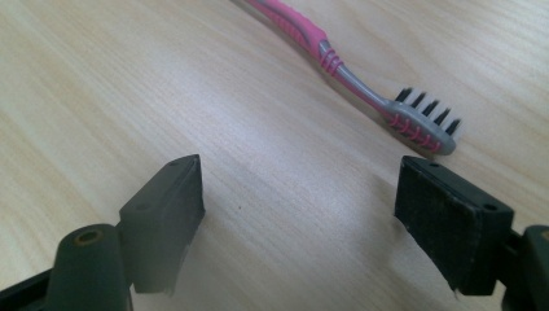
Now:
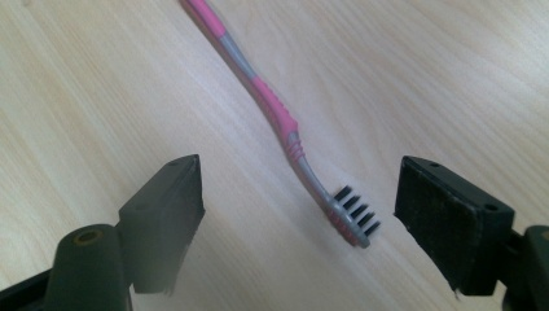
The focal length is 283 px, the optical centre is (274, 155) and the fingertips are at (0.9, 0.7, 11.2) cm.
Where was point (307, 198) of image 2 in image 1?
[358, 115]
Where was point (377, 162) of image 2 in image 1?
[428, 65]
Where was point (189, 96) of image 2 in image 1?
[194, 36]
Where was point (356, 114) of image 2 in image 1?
[388, 22]
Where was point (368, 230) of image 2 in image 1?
[449, 128]
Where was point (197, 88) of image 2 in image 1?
[201, 28]
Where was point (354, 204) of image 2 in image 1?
[421, 101]
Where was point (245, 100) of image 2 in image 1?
[258, 30]
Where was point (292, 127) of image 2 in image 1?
[320, 36]
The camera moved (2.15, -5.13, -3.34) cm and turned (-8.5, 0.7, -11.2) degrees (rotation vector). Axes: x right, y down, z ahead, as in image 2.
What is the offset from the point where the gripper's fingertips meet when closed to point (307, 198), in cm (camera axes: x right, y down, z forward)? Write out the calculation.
Match in image 1: (358, 115)
Lens distortion: small
Without the rotation = (358, 115) rotated by (8.5, -0.7, 11.2) degrees = (367, 89)
Shift in y = 89 - 198 = -109 px
Pixels from centre = 89 - 155 = -66 px
Depth = (focal length * move down - pixels from centre * move ahead) / shift = (283 * (-5.13) - (-66) * (-3.34)) / (-109) = (-1451.79 - 220.44) / (-109) = -1672.23 / (-109) = 15.3 cm
Right of the camera = (x - centre x) * depth / focal length = (307 - 274) * 15.3 / 283 = 1.8 cm
Down from the camera = (y - centre y) * depth / focal length = (198 - 155) * 15.3 / 283 = 2.3 cm
From the fingertips = (right, down, depth) - fingertips = (1.8, 2.3, 15.3) - (0.9, 0.7, 11.2) = (0.9, 1.6, 4.1) cm
Between the fingers? no
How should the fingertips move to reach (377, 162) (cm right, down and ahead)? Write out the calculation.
Match in image 1: (428, 65)
Lens distortion: small
Without the rotation = (428, 65) rotated by (8.5, -0.7, 11.2) degrees = (451, 51)
Shift in y = 51 - 162 = -111 px
Pixels from centre = 51 - 155 = -104 px
Depth = (focal length * move down - pixels from centre * move ahead) / shift = (283 * (-5.13) - (-104) * (-3.34)) / (-111) = (-1451.79 - 347.36) / (-111) = -1799.15 / (-111) = 16.2 cm
Right of the camera = (x - centre x) * depth / focal length = (377 - 274) * 16.2 / 283 = 5.9 cm
Down from the camera = (y - centre y) * depth / focal length = (162 - 155) * 16.2 / 283 = 0.4 cm
From the fingertips = (right, down, depth) - fingertips = (5.9, 0.4, 16.2) - (0.9, 0.7, 11.2) = (5.0, -0.3, 5.0) cm
Between the fingers? no
